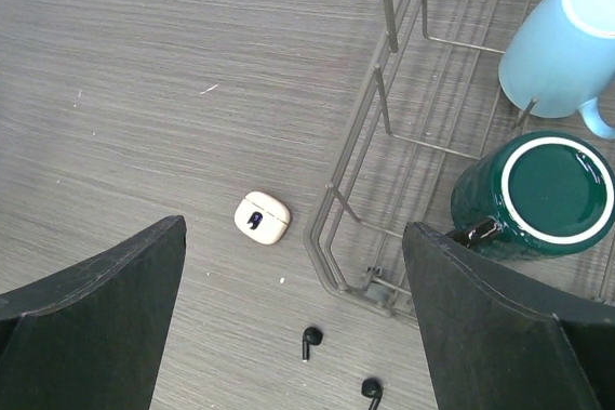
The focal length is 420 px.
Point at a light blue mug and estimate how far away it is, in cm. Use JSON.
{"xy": [583, 35], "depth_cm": 27.4}
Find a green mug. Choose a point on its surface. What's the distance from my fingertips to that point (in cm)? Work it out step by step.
Where the fingertips would meet: pixel (292, 229), depth ≈ 14.9 cm
Green mug: pixel (542, 197), depth ≈ 26.7 cm
Forward = object depth − fingertip depth = 26.7 − 14.9 = 11.8 cm
Right of the fingertips ≈ 15.7 cm
Down from the fingertips ≈ -0.6 cm
Total distance = √(forward² + right² + down²) = √(11.8² + 15.7² + (-0.6)²) = 19.6 cm
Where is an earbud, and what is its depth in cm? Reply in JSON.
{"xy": [311, 334], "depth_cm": 38.8}
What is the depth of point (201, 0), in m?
0.54
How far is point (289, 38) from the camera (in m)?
0.49
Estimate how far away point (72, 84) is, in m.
0.56
